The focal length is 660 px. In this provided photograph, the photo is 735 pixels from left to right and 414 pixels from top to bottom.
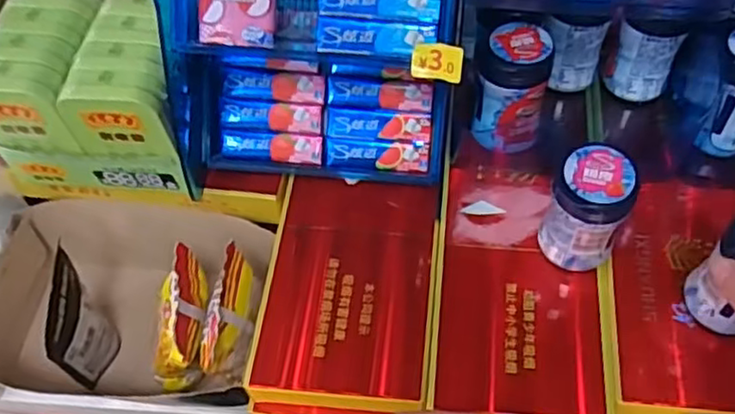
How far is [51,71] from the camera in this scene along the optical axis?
412 mm

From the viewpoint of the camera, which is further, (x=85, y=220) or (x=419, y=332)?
(x=85, y=220)

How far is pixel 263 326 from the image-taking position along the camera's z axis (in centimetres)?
41.9

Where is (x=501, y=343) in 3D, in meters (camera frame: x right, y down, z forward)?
(0.083, 0.085, 0.401)

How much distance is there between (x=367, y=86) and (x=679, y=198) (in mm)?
236

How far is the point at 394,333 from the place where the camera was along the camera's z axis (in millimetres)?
405

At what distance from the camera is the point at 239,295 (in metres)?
0.45

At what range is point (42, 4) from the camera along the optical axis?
437 millimetres

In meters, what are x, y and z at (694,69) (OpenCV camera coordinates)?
(0.239, -0.101, 0.468)

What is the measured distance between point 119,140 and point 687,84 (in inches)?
15.70

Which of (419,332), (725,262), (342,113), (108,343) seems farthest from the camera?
(108,343)

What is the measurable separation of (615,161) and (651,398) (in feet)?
0.47

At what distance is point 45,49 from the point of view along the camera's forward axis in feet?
1.37

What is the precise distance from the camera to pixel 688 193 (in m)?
0.46

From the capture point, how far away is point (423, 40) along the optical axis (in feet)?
1.26

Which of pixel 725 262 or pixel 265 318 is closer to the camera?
pixel 725 262

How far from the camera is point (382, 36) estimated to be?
0.39m

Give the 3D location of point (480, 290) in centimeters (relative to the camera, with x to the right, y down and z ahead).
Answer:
(7.3, 5.4, 42.1)

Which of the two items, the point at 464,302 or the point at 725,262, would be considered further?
the point at 464,302

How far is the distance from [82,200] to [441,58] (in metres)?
0.32

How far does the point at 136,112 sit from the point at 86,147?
2.09 inches

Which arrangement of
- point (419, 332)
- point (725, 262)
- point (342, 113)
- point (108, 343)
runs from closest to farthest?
point (725, 262), point (419, 332), point (342, 113), point (108, 343)

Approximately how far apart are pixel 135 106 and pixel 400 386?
0.23 metres
